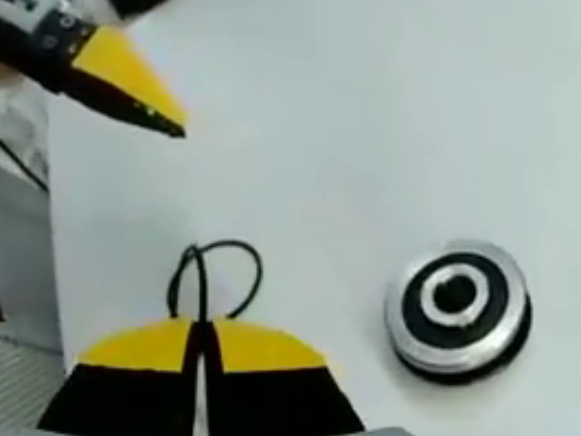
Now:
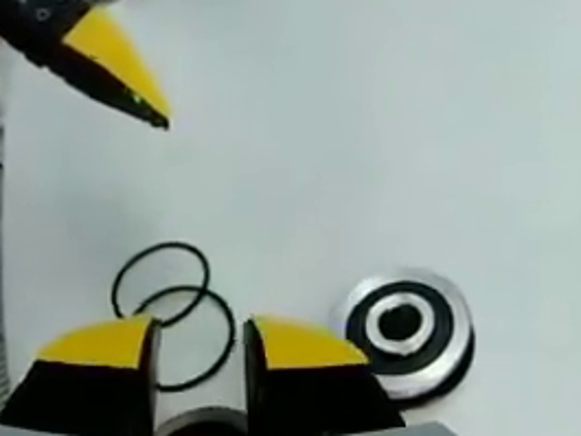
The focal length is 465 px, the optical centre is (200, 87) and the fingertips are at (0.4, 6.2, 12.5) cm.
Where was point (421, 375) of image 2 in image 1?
[478, 347]
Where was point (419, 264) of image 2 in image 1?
[469, 235]
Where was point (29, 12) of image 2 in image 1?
[37, 41]
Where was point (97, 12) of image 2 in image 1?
[106, 32]
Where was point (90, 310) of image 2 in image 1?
[145, 312]
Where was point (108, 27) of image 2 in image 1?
[120, 46]
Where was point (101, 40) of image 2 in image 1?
[113, 59]
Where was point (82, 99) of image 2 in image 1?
[100, 118]
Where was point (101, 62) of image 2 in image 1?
[113, 81]
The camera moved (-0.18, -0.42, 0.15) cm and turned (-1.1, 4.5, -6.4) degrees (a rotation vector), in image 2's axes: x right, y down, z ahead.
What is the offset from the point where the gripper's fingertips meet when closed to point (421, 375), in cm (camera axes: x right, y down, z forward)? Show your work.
Same point in image 1: (478, 347)
Lens distortion: large, but it has little effect on this depth
Corrected for the turn = (478, 347) rotated by (1.1, -4.5, 6.4) degrees = (400, 351)
Shift in y = 351 - 375 = -24 px
Pixels from centre = 351 - 87 = 264 px
Depth = (focal length · move down - pixels from centre · move ahead) / shift = (465 · (-0.42) - 264 · 0.15) / (-24) = (-195.3 - 39.6) / (-24) = -234.9 / (-24) = 9.8 cm
Right of the camera ≈ 6.0 cm
Down from the camera ≈ 7.8 cm
Offset = (right, down, depth) - fingertips = (6.0, 7.8, 9.8) - (0.4, 6.2, 12.5) = (5.6, 1.6, -2.7) cm
Is that point where the fingertips would close? no
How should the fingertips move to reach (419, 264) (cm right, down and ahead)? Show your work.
Same point in image 1: (469, 235)
Lens distortion: too large to triangulate
Estimated depth ≈ 14.5 cm
Right of the camera ≈ 7.9 cm
Down from the camera ≈ 6.3 cm
Offset = (right, down, depth) - fingertips = (7.9, 6.3, 14.5) - (0.4, 6.2, 12.5) = (7.5, 0.1, 2.0) cm
Is that point where the fingertips would close? no
